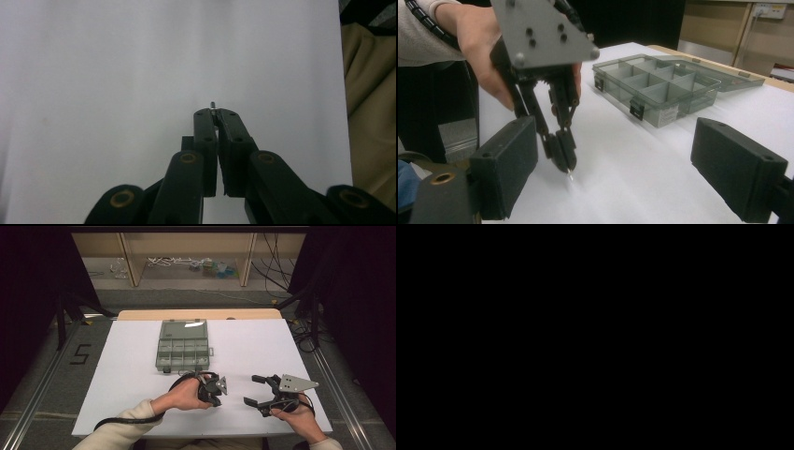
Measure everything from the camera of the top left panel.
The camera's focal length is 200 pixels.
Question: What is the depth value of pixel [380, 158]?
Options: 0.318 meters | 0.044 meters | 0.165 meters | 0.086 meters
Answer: 0.165 meters

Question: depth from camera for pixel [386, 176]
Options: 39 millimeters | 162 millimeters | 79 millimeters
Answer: 162 millimeters

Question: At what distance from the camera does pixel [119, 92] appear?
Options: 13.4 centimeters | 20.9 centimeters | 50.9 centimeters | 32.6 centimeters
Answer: 13.4 centimeters

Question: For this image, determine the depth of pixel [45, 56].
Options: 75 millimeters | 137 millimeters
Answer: 137 millimeters

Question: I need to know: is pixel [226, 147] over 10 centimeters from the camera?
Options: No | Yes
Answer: No

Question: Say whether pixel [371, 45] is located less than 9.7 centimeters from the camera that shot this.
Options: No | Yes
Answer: No

